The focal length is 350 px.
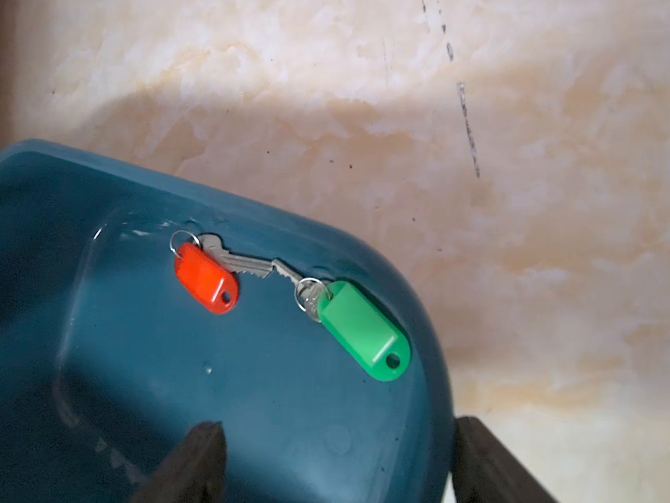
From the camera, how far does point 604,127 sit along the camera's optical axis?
139mm

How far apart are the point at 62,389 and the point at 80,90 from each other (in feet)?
0.652

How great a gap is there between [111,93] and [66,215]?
0.096 metres

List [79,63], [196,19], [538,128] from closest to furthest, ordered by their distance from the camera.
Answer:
[538,128]
[196,19]
[79,63]

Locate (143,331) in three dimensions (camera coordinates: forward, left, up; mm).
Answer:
(206, 113, -44)

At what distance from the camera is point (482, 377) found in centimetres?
14.5

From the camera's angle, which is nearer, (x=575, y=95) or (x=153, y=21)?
(x=575, y=95)

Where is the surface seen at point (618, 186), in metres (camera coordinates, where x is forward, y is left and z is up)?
(0.135, -0.109, 0.023)

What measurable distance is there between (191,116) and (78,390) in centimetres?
17.3

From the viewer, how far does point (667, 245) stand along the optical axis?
0.128 metres

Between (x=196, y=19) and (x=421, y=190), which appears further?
(x=196, y=19)

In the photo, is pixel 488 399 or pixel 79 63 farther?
pixel 79 63

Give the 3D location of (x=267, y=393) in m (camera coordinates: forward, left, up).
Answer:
(0.176, 0.034, -0.066)

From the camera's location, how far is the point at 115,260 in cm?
21.9

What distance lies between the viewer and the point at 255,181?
194mm

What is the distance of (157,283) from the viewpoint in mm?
206

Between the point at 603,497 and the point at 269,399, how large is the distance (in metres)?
0.139

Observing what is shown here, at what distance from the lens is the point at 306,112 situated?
187 mm

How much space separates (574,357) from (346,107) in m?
0.144

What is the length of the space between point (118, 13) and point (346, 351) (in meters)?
0.279

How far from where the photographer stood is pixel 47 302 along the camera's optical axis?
21.3 centimetres

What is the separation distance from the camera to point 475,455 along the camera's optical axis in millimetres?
84

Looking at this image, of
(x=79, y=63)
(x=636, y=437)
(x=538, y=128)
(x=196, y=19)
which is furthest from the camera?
(x=79, y=63)
